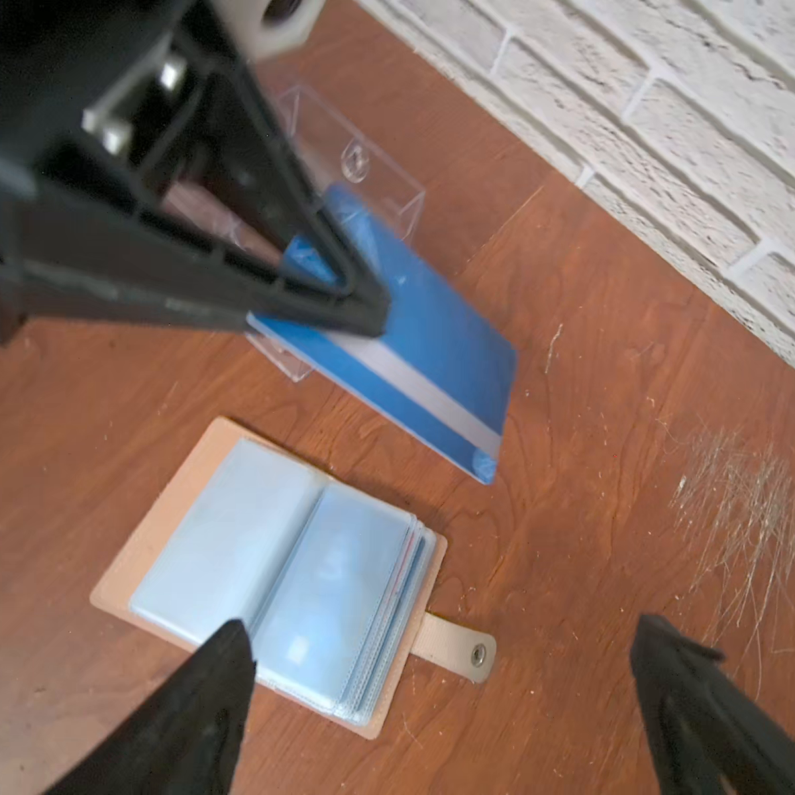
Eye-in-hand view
> Would moving the gripper 1 inch in its pointing direction leave it still before the blue VIP credit card located at (435, 373)?
Options: No | Yes
Yes
> Gripper needs to face the blue VIP credit card located at (435, 373). What's the shift across and up/down?
Options: left 0 inches, down 1 inch | left 0 inches, up 1 inch
left 0 inches, up 1 inch
